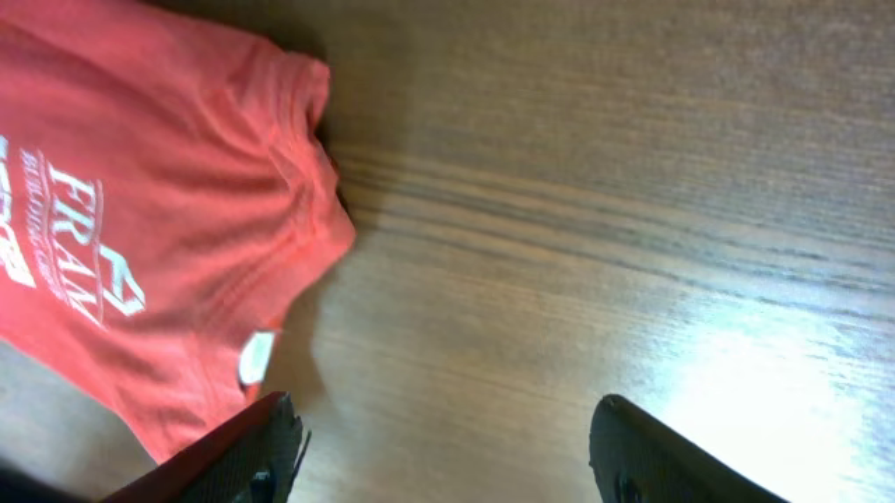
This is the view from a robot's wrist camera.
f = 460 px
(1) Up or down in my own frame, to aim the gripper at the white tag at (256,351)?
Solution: down
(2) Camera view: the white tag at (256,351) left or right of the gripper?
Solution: left
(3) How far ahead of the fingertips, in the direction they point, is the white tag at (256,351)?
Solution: about 11.2 centimeters
